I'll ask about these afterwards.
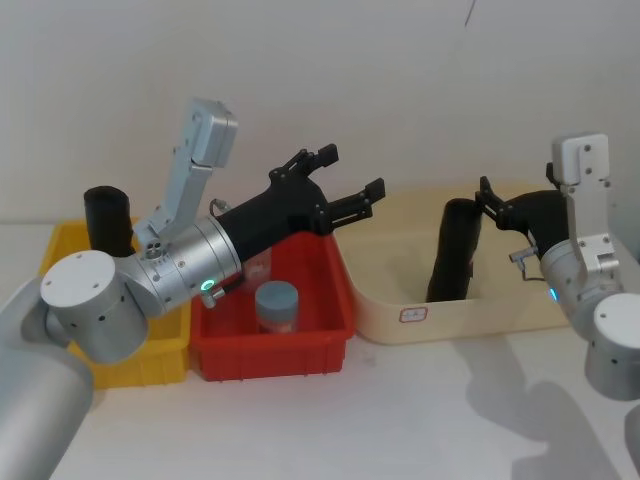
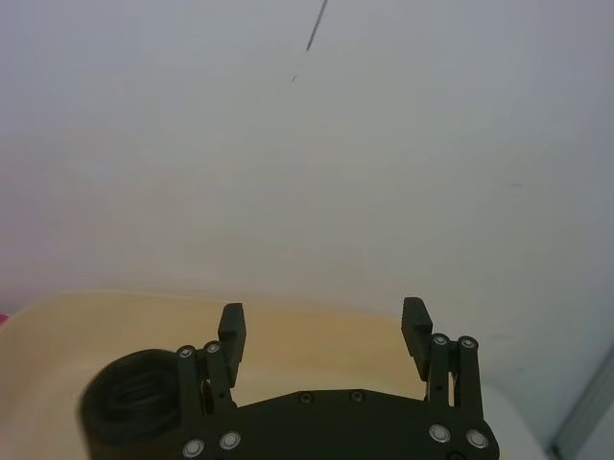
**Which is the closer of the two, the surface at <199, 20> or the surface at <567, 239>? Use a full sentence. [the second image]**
For the surface at <199, 20> versus the surface at <567, 239>, closer to the camera is the surface at <199, 20>.

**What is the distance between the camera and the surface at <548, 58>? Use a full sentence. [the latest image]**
The distance between the lens and the surface at <548, 58> is 28.7 cm.

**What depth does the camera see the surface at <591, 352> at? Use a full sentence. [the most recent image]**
In camera coordinates, the surface at <591, 352> has a depth of 39.8 cm.

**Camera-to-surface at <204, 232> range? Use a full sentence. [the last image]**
The distance between the lens and the surface at <204, 232> is 36.9 cm.

